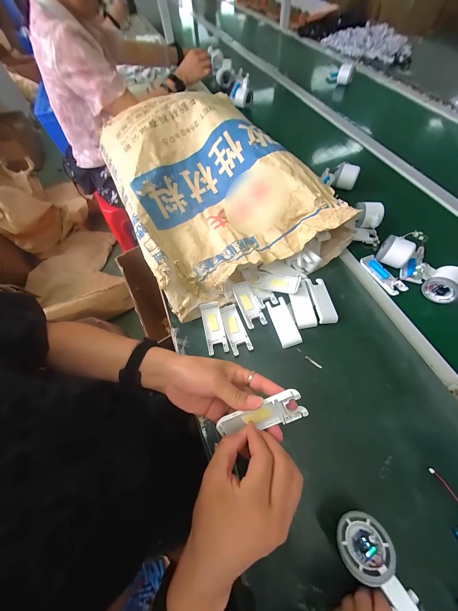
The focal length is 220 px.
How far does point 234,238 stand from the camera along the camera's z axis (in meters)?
0.513

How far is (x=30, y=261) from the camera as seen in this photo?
1.751 metres

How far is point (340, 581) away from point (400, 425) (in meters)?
0.219

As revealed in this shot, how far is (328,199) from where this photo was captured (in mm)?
457

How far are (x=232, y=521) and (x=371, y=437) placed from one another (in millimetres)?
273

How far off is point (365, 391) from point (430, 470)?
5.01 inches

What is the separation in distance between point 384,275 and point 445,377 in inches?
8.56

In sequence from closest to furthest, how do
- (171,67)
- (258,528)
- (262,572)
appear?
(258,528) → (262,572) → (171,67)

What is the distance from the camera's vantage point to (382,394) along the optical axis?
0.377m

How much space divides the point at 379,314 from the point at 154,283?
0.913 meters

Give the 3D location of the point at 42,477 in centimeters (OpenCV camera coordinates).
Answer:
(-18.7, 17.2, 22.4)

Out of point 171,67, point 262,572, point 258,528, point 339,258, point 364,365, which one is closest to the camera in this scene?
point 258,528

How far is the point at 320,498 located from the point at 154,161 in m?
0.767

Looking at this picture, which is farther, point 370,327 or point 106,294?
point 106,294

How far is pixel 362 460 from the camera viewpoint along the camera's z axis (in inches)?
13.43

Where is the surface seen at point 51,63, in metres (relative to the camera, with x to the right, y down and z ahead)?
(-0.599, -0.817, 0.757)

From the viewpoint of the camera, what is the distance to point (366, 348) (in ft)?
1.340

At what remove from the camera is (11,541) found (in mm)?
184

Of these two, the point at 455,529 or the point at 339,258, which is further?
the point at 339,258

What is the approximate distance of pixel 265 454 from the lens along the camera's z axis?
0.225 metres

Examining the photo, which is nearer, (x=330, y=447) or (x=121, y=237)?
(x=330, y=447)

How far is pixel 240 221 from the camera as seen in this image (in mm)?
563

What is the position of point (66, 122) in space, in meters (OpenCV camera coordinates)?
(-0.675, -0.757, 0.931)
